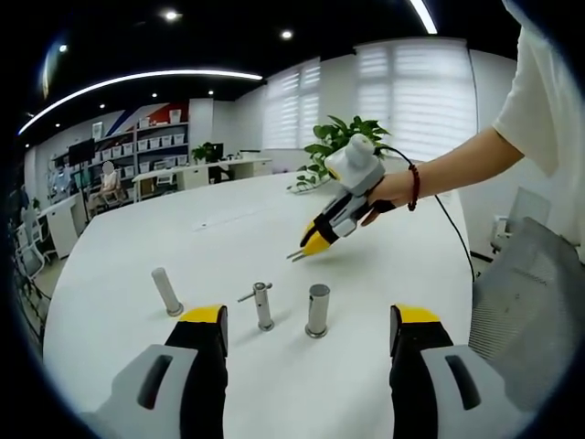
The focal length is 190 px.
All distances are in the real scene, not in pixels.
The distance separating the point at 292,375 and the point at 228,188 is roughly 0.88 m.
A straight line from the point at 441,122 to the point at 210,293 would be 2.52 m long.
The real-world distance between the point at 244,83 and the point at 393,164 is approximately 4.44 m.
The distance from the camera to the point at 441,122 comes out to 1.60 m.
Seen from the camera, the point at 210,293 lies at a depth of 0.24 m.
